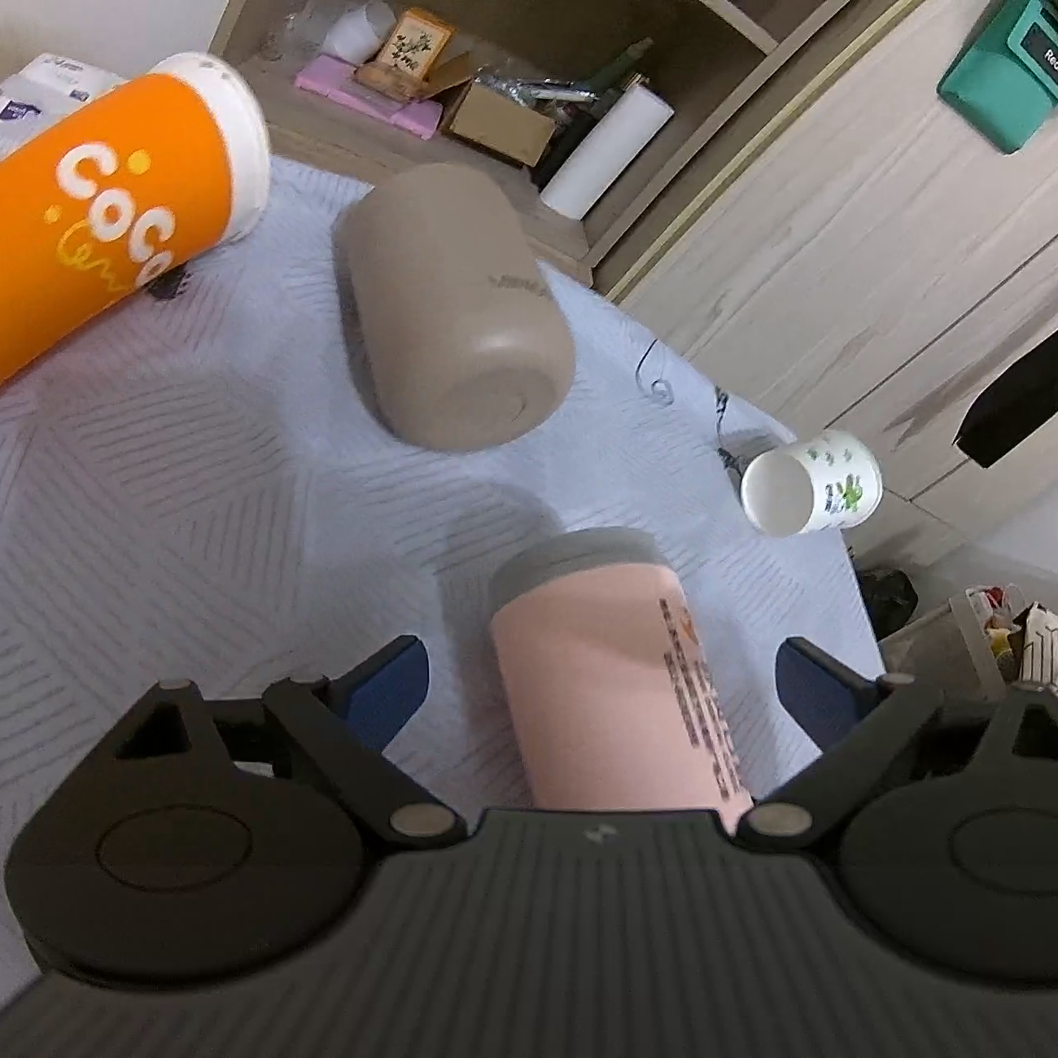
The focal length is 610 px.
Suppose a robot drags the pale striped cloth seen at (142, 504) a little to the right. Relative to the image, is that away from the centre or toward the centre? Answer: toward the centre
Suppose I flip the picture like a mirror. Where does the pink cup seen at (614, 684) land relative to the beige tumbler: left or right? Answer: left
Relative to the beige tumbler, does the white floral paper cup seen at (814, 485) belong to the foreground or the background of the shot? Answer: the background
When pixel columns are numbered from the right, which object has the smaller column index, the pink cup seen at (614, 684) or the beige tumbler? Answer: the pink cup
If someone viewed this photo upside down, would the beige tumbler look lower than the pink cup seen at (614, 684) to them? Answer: yes
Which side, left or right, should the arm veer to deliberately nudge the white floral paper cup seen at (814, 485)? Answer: right
